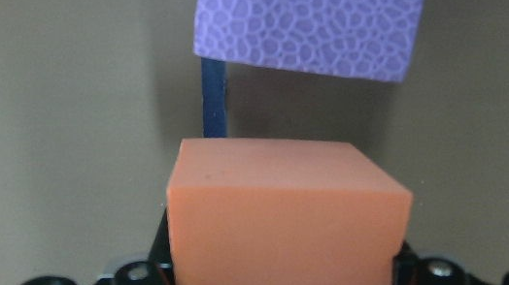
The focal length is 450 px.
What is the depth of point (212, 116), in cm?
19.3
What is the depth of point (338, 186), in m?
0.11
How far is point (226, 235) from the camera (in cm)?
11.0
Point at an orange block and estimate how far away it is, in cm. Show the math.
Location: (287, 229)
Edges: (171, 244), (400, 244)
Size in pixels = 400 − 171 = 229 px
Actual size ≈ 5.6 cm
Depth = focal length × actual size / size in pixels = 450 × 5.6 / 229 = 11.0 cm
